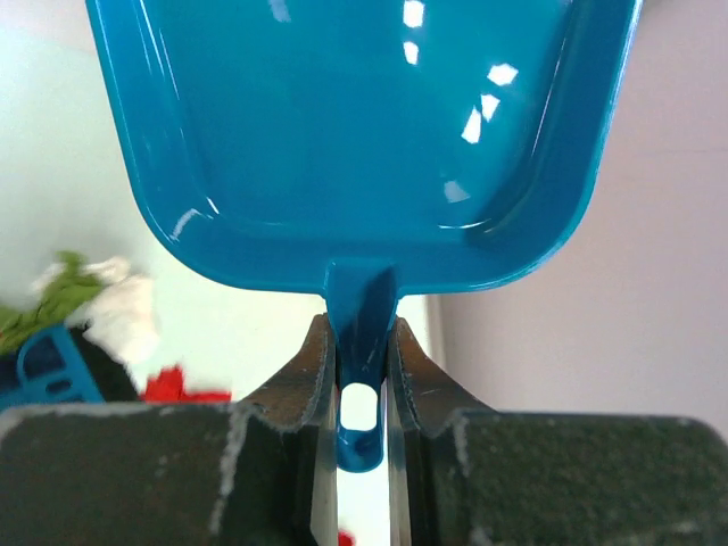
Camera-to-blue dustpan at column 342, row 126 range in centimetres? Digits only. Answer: 12.7
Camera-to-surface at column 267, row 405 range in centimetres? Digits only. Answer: 7.9
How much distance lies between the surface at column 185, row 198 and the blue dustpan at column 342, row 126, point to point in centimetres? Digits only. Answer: 4.8
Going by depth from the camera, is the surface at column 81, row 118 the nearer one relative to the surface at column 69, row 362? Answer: No
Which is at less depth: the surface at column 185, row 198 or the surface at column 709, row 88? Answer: surface at column 185, row 198
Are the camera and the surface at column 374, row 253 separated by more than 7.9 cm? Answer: Yes
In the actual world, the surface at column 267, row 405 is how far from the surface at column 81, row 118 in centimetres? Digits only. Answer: 56.8
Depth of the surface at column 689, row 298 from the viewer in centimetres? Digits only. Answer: 37.9
